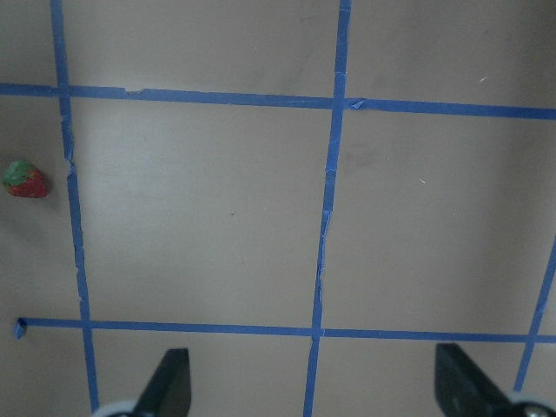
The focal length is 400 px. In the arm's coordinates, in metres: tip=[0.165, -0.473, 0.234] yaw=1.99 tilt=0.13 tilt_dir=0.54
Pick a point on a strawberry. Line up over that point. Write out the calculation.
Strawberry: pixel (23, 180)
Where the gripper would land: (289, 212)
Offset right in the image: about -0.230 m
Offset up in the image: about 0.044 m
Image right, in the arm's axes = (cos(yaw), sin(yaw)) = (cos(1.99), sin(1.99)) = (-0.407, 0.913)
Image up, in the arm's axes = (-sin(yaw), cos(yaw)) = (-0.913, -0.407)
Move = offset right * image right + offset up * image up = -0.230 * (-0.407, 0.913) + 0.044 * (-0.913, -0.407) = (0.053, -0.228) m
Target = tip + move = (0.165, -0.473) + (0.053, -0.228) = (0.218, -0.701) m
Length of the move = sqrt(0.053^2 + (-0.228)^2) = 0.234 m
Already lined up (within 0.02 m)? 0.234 >= 0.02, so no
